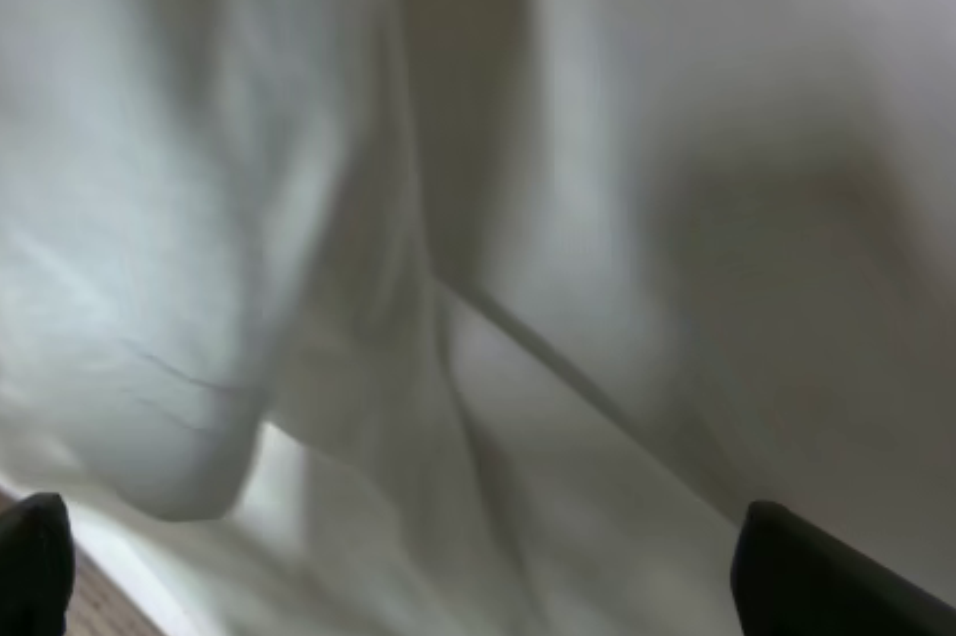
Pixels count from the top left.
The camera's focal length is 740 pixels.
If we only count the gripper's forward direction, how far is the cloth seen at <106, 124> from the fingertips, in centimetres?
11 centimetres forward.

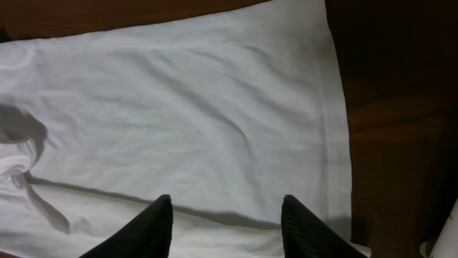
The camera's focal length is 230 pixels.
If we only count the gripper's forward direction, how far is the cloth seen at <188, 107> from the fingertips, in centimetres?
16 centimetres forward.

